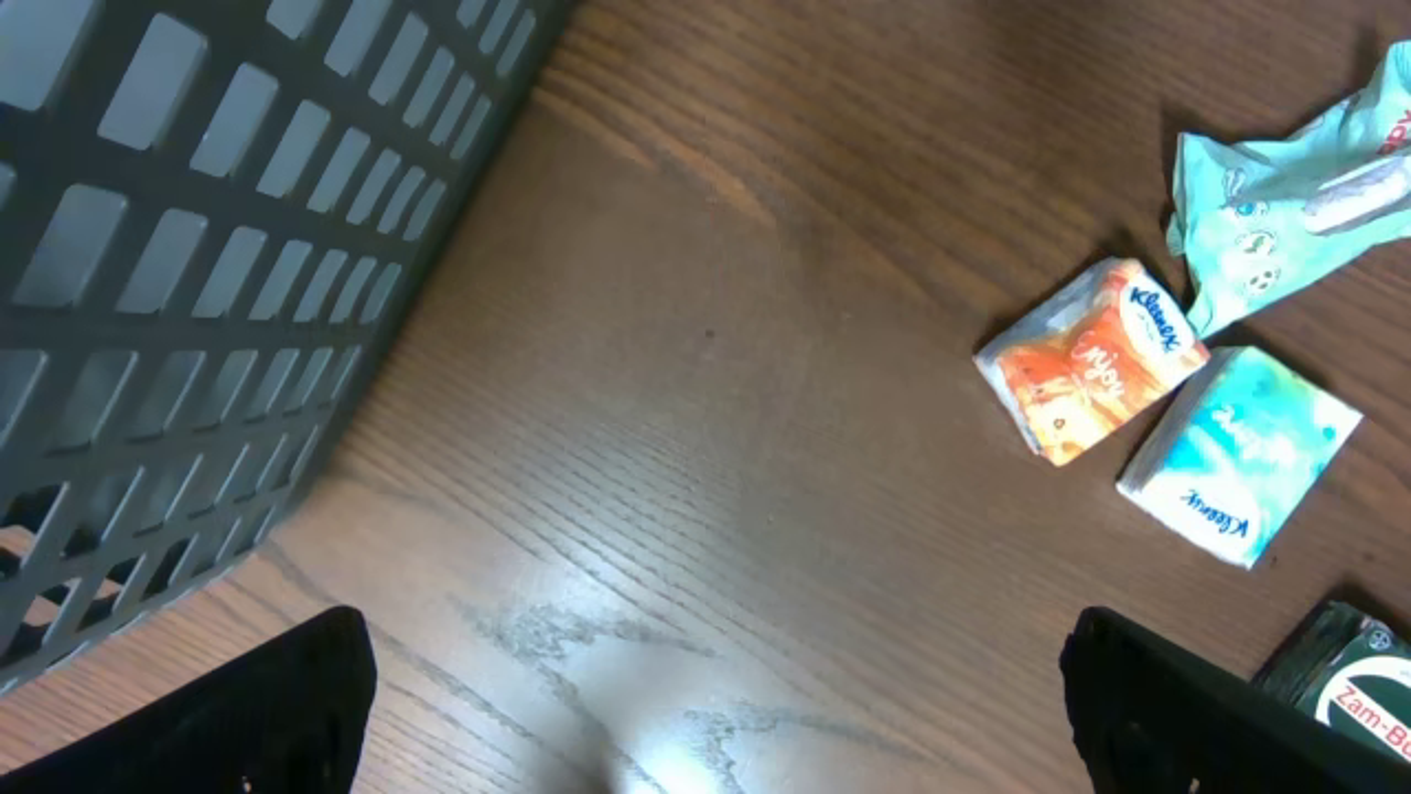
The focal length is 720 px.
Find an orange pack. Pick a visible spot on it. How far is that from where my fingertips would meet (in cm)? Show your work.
Where the fingertips would meet: at (703, 651), depth ~ 9.5 cm
Orange pack: at (1099, 351), depth ~ 27.4 cm
Forward = object depth - fingertip depth = 27.4 - 9.5 = 17.9 cm
Right of the fingertips ~ 15.0 cm
Down from the fingertips ~ -5.2 cm
Straight-line distance = sqrt(forward**2 + right**2 + down**2) = sqrt(17.9**2 + 15.0**2 + (-5.2)**2) = 23.9 cm
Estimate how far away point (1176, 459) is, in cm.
28.0
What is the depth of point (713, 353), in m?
0.32
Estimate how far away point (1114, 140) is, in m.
0.30
